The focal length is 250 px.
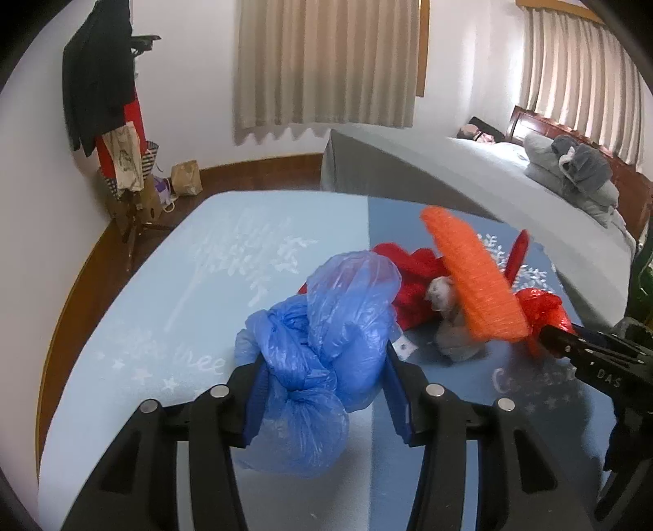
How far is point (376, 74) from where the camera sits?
4.930 feet

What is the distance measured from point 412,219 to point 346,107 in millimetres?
1823

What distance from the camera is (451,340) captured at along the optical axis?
0.542ft

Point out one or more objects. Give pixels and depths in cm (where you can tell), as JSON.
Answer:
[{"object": "knotted blue bag", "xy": [322, 339], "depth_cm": 10.2}, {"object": "red bag", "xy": [543, 314]}]

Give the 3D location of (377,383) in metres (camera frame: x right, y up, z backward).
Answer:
(0.023, -0.047, -0.104)

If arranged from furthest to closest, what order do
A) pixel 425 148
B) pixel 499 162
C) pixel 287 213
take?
pixel 499 162, pixel 425 148, pixel 287 213

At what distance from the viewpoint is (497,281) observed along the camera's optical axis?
162 millimetres

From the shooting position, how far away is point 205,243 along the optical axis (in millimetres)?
284

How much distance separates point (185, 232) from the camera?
0.30 metres

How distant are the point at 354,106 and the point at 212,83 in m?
1.12

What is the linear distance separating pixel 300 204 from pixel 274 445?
328 millimetres

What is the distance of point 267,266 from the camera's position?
0.25 meters

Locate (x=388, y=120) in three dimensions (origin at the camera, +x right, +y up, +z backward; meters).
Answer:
(0.544, 1.383, -1.827)

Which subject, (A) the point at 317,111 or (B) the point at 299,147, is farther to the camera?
(B) the point at 299,147

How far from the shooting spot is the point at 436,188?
773mm

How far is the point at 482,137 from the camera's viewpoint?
194.0cm

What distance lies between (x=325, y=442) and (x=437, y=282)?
128 mm

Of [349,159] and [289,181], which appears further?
[289,181]
